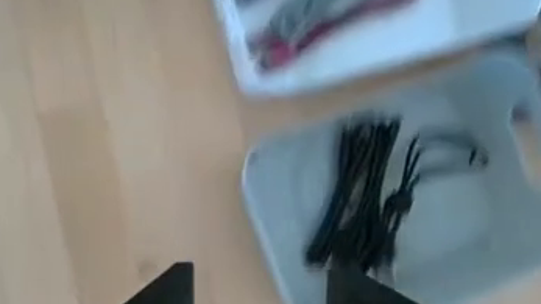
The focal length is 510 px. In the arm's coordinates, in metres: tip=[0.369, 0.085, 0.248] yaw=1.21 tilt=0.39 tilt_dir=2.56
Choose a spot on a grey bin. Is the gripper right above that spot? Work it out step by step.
Grey bin: at (454, 233)
Where the gripper would land: (197, 233)
Offset right in the picture: about 0.197 m
Offset up in the picture: about 0.000 m
Picture right, in the arm's axes = (cos(yaw), sin(yaw)) = (cos(1.21), sin(1.21)) = (0.353, 0.936)
Picture up, in the arm's axes = (-sin(yaw), cos(yaw)) = (-0.936, 0.353)
Move = offset right * picture right + offset up * picture up = 0.197 * (0.353, 0.936) + 0.000 * (-0.936, 0.353) = (0.070, 0.184) m
New position = tip + move = (0.369, 0.085) + (0.070, 0.184) = (0.439, 0.269) m
Distance to move = sqrt(0.070^2 + 0.184^2) = 0.197 m
Lined up (within 0.02 m)? 0.197 >= 0.02, so no
